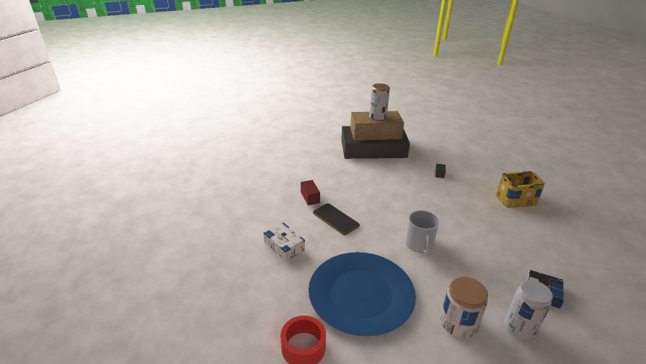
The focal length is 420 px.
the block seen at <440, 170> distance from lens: 148 cm
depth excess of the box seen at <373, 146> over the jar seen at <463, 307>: 66 cm
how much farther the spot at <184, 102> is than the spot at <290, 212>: 66 cm
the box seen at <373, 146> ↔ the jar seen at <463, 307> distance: 78 cm
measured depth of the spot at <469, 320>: 92 cm
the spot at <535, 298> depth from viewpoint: 90 cm
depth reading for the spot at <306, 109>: 195 cm
